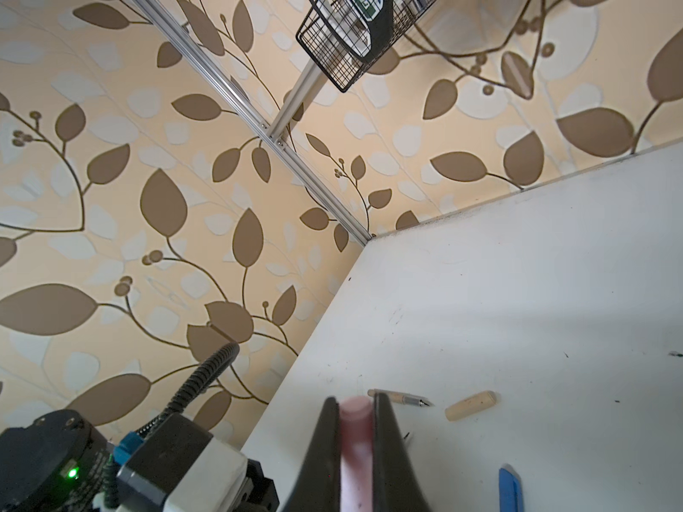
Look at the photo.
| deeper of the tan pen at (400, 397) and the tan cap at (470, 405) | the tan pen |
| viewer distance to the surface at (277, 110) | 0.77 metres |
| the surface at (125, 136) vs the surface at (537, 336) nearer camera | the surface at (537, 336) |
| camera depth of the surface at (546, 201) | 0.45 metres |
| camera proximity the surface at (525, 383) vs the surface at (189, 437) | the surface at (189, 437) |
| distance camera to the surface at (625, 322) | 0.27 metres |
